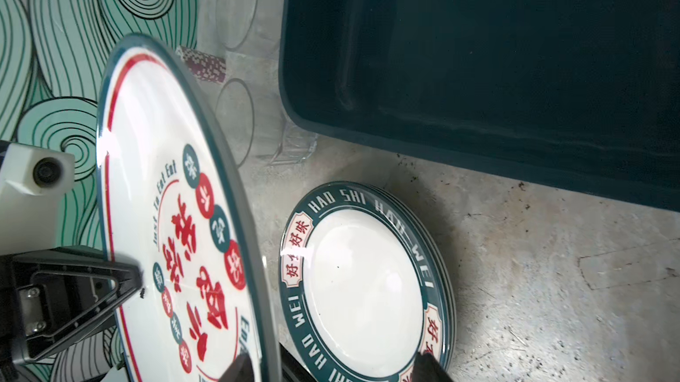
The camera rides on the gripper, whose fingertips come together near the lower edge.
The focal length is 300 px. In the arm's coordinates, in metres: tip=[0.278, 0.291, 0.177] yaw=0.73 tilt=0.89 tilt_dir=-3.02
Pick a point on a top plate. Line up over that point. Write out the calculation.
Top plate: at (175, 211)
Spot straight below the gripper: (495, 273)
Gap right in the picture ≈ -0.095 m
Gap up in the picture ≈ 0.045 m
Picture right, in the arm's axes = (cos(yaw), sin(yaw)) = (cos(0.73), sin(0.73)) = (0.745, 0.667)
Picture up, in the arm's axes = (-sin(yaw), cos(yaw)) = (-0.667, 0.745)
Move = gap right × picture right + gap up × picture up = -0.095 × (0.745, 0.667) + 0.045 × (-0.667, 0.745) = (-0.101, -0.030) m
Goal = tip + move = (0.278, 0.291) + (-0.101, -0.030) = (0.177, 0.261) m
Distance to move = √((-0.101)² + (-0.030)²) = 0.105 m
Lined up before moving (within 0.02 m)? 0.105 ≥ 0.02, so no
